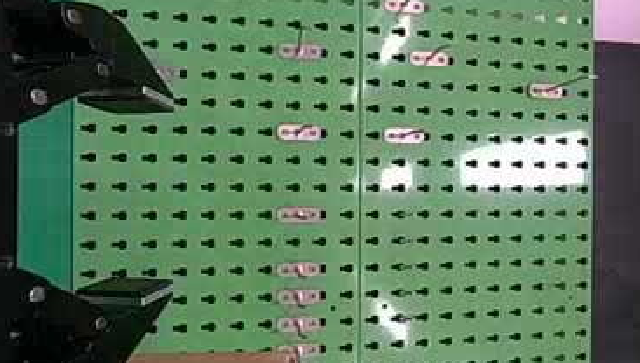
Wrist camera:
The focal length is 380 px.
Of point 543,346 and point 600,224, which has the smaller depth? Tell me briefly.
It looks like point 543,346 is nearer.

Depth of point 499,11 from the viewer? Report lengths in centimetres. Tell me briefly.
I'd say 82.9 cm.

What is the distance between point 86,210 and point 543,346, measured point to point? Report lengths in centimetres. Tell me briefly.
The distance is about 101.1 cm.

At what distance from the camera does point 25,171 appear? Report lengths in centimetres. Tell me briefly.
Looks like 72.3 cm.

